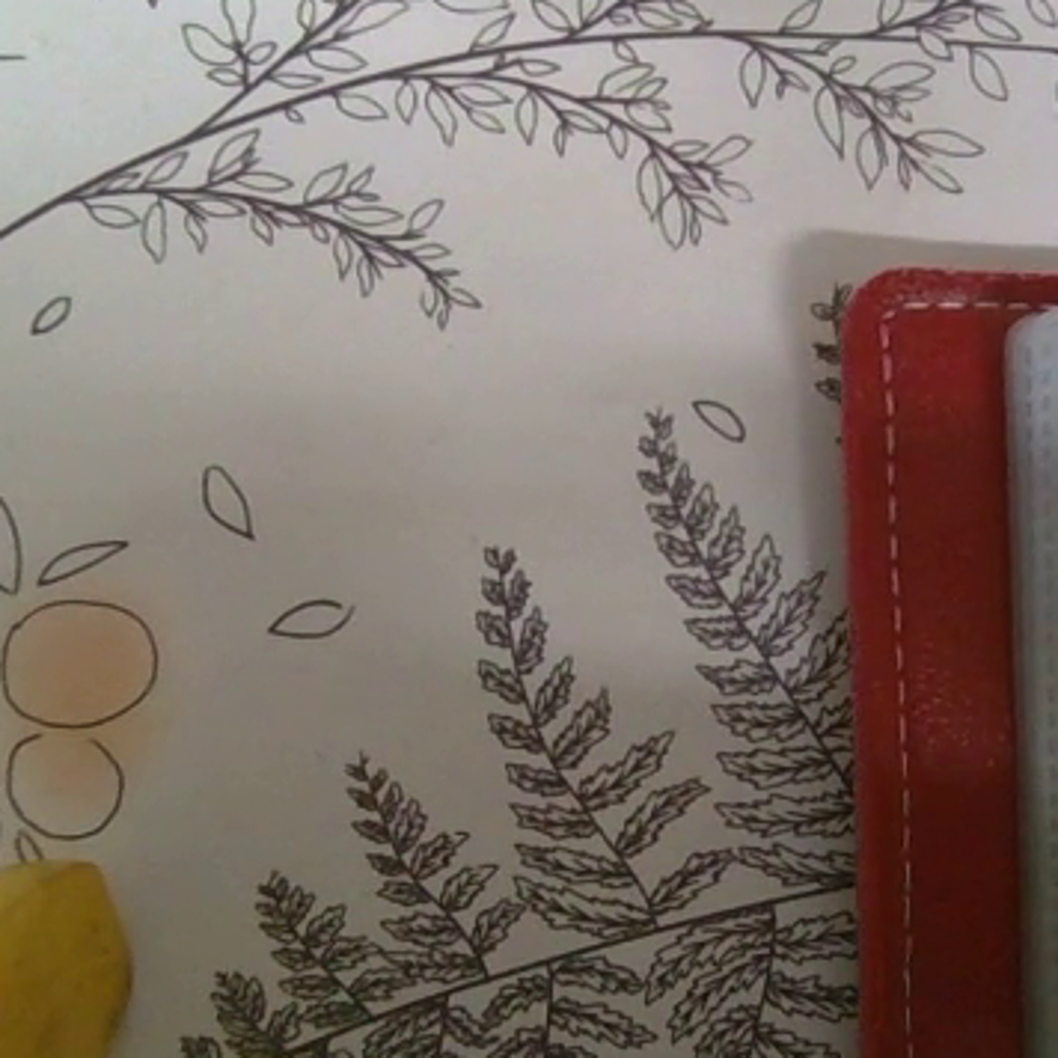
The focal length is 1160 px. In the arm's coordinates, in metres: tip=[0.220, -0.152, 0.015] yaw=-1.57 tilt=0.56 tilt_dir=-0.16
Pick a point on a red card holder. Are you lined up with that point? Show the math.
Red card holder: pixel (925, 331)
Where the gripper would land: (677, 889)
Offset right in the image ~ 0.020 m
Offset up in the image ~ 0.046 m
Image right, in the arm's axes = (cos(yaw), sin(yaw)) = (cos(-1.57), sin(-1.57)) = (0.001, -1.000)
Image up, in the arm's axes = (-sin(yaw), cos(yaw)) = (1.000, 0.001)
Move = offset right * image right + offset up * image up = 0.020 * (0.001, -1.000) + 0.046 * (1.000, 0.001) = (0.046, -0.020) m
New position = tip + move = (0.220, -0.152) + (0.046, -0.020) = (0.266, -0.172) m
Length of the move = sqrt(0.046**2 + (-0.020)**2) = 0.050 m
Lined up (within 0.02 m)? 0.050 >= 0.02, so no
